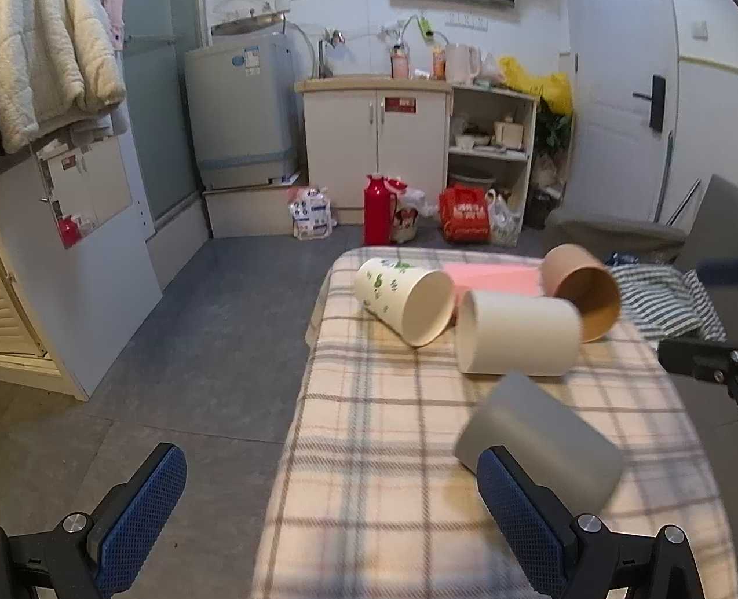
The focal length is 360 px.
> Tell me the distance between the red flask at [376, 211] and the pink cup at [494, 278]. Use millimetres. Roughly is fine. Format: JSON
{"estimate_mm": 1266}
> If you measured from the camera, would the cream cup at [518, 341] or point [101, 183] be closer? Format: JSON
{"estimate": "cream cup at [518, 341]"}
> How far does the red flask at [376, 211] lie from the point of view of this shot in millimetres? Roughly is fine. Format: JSON
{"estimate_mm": 1542}
> How far is the white printed cup at [402, 301] from me, looking through this camera in millimetres? Roughly is fine. Format: JSON
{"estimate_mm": 297}
